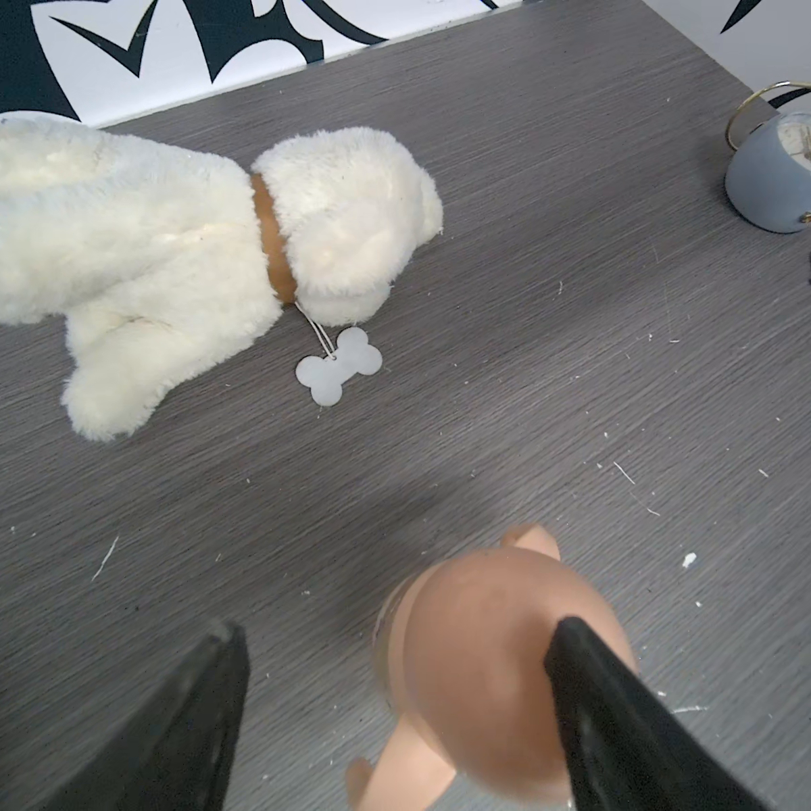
Along the tool axis, the white plush seen at column 113, row 234 sits beyond the tool tip by 0.152 meters.
The up/down offset of the white plush seen at column 113, row 234 from the tool axis, in the tool frame, is 0.053 meters up.
Relative to my fingers, the white plush seen at column 113, row 234 is on my left.
